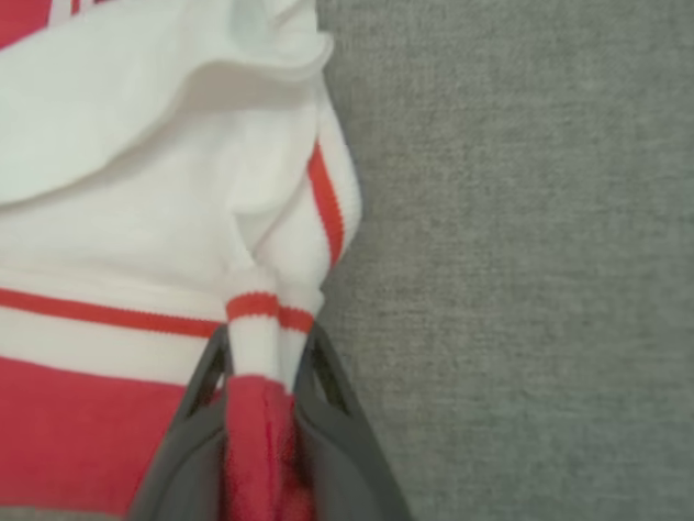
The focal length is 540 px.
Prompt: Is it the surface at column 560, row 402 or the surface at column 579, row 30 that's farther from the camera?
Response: surface at column 579, row 30

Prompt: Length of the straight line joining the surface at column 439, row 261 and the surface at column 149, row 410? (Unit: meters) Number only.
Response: 0.062

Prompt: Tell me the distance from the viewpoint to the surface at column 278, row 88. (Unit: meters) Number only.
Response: 0.101

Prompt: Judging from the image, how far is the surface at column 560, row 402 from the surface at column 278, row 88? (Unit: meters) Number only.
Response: 0.075

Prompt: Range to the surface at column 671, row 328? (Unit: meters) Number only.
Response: 0.105

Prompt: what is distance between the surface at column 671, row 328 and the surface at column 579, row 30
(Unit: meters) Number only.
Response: 0.062

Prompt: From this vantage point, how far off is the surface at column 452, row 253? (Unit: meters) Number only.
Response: 0.110

